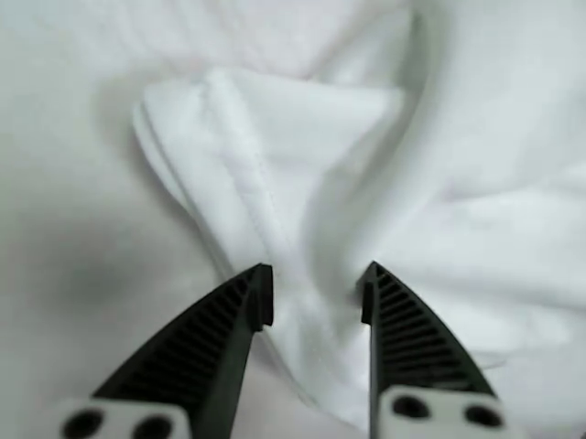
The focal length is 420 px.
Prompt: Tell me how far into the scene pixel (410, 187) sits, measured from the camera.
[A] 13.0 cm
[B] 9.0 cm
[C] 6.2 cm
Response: A

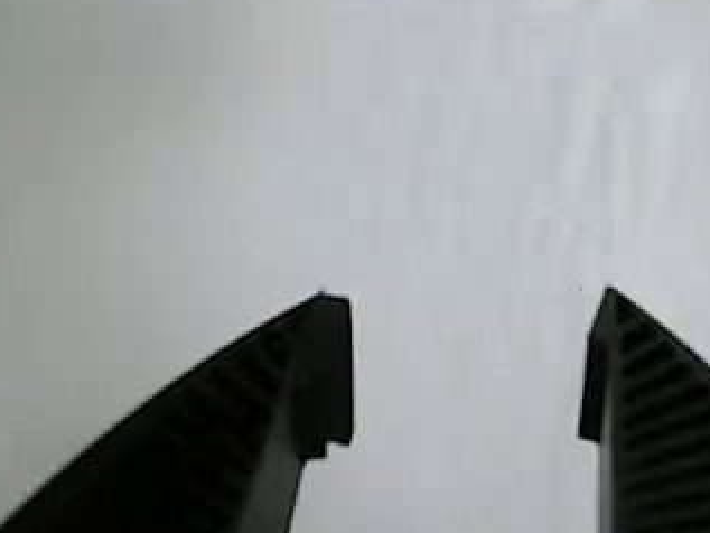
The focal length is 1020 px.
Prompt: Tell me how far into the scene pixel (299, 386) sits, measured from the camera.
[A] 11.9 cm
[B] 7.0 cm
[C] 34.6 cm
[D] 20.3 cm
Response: A

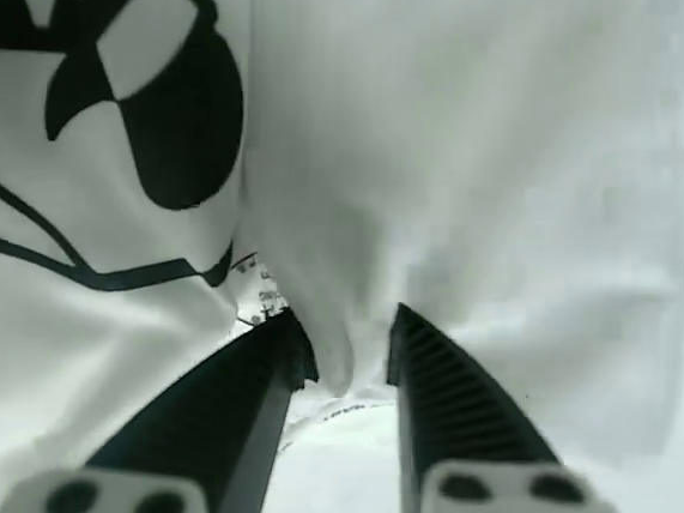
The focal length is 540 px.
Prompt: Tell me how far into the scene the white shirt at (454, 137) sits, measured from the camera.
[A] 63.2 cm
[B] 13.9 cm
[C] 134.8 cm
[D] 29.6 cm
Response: B

